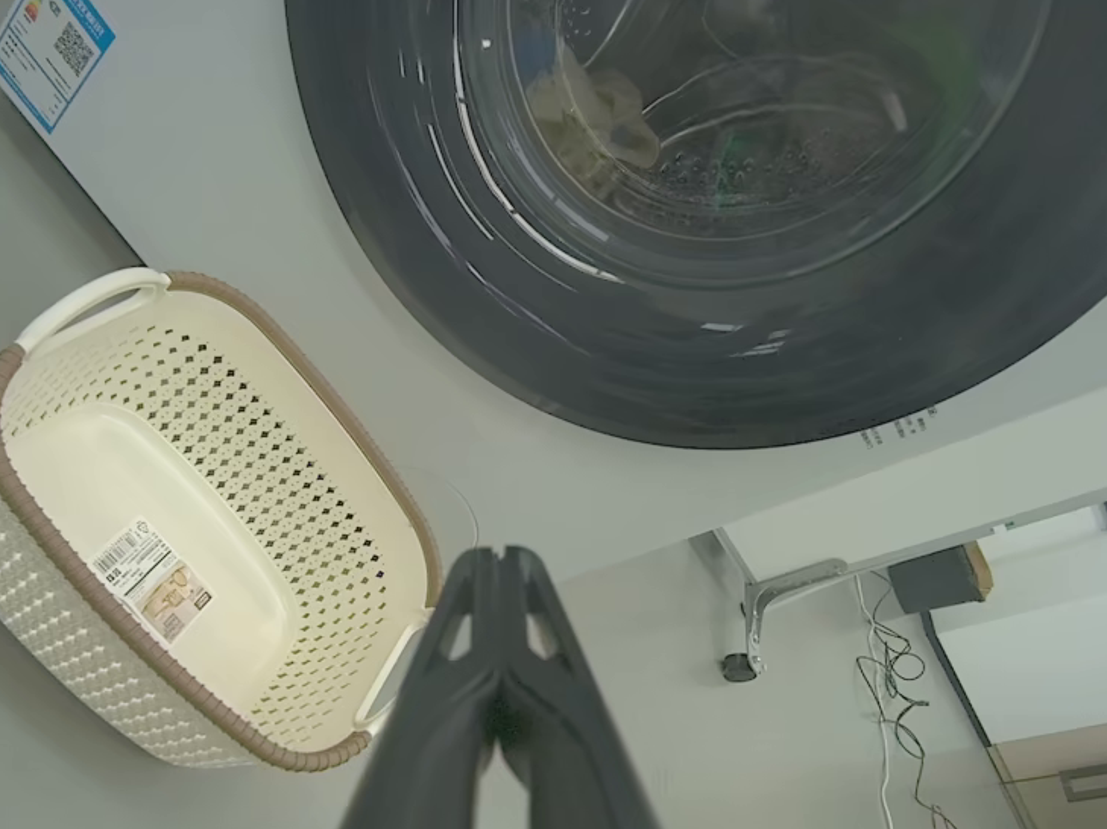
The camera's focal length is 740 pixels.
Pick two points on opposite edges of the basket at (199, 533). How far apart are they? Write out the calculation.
Physical size ≈ 23.8 cm
Endpoints: (53, 671), (337, 404)
Size in pixels = √((337 − 53)² + (671 − 404)²) = 390 px
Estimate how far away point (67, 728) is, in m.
0.436
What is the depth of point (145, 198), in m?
0.544
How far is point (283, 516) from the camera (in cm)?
56.4
